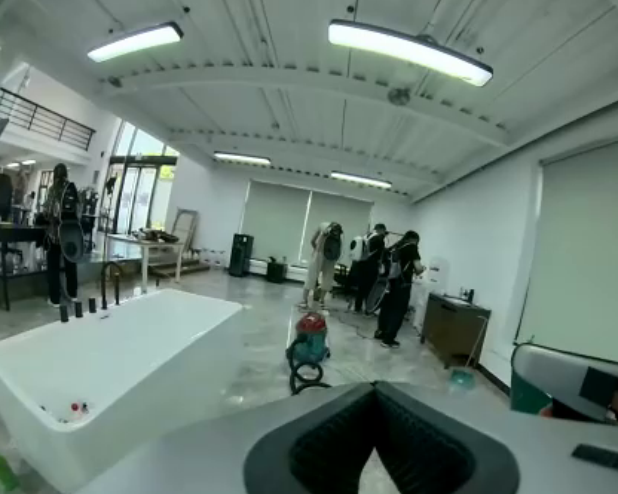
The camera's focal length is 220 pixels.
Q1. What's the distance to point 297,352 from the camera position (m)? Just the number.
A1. 2.07

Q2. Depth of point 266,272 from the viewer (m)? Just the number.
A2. 5.67

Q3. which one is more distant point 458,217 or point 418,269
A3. point 458,217

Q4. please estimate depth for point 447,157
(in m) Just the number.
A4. 3.21

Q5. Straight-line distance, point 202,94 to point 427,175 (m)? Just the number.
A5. 4.05

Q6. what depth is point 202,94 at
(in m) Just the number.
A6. 3.00

